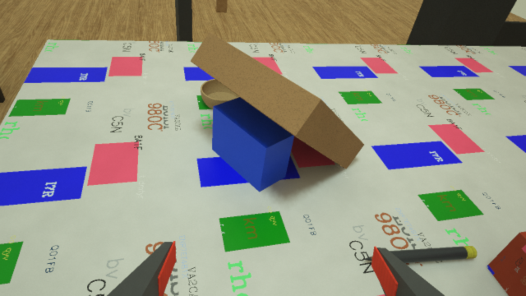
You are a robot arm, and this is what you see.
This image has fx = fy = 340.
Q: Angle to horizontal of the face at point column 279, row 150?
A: approximately 90°
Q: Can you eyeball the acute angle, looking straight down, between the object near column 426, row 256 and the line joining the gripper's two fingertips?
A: approximately 8°
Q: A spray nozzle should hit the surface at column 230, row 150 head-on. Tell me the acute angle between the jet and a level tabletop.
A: approximately 0°
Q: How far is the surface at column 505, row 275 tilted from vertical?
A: approximately 0°
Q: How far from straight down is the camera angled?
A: approximately 51°
